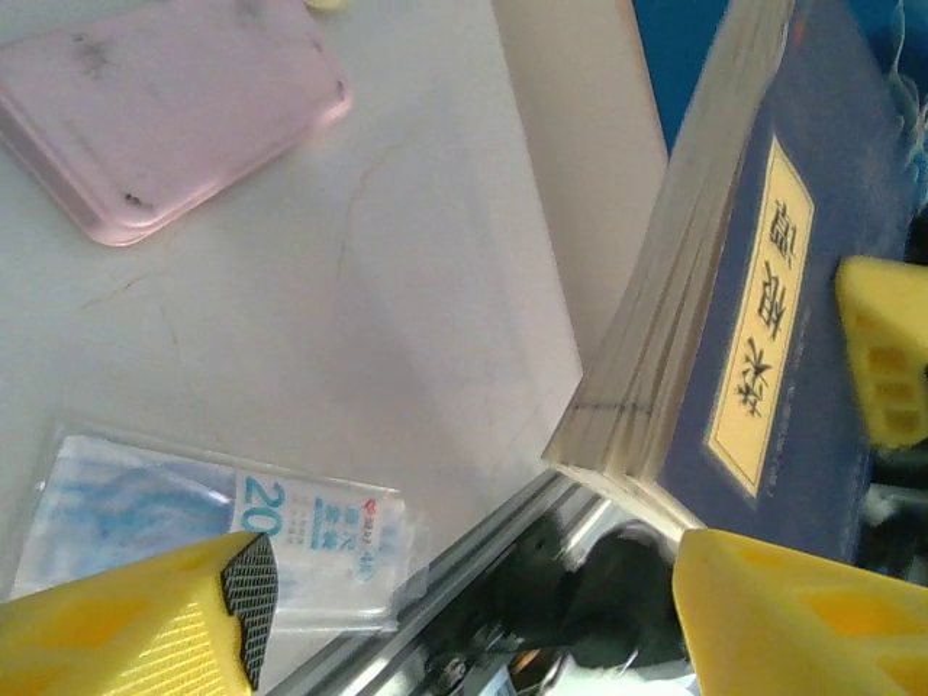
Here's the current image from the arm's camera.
In the end effector's frame, what displacement reaches the pink case at (161, 102)? Answer in a sentence.
Shift 153 mm to the left, 60 mm up and 234 mm forward.

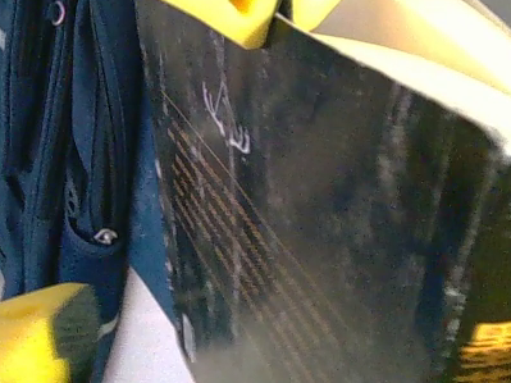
In the end effector's frame, what displacement reaches the book at (365, 237)? Answer in a sentence.
Shift 13 mm to the right, 27 mm up and 12 mm back.

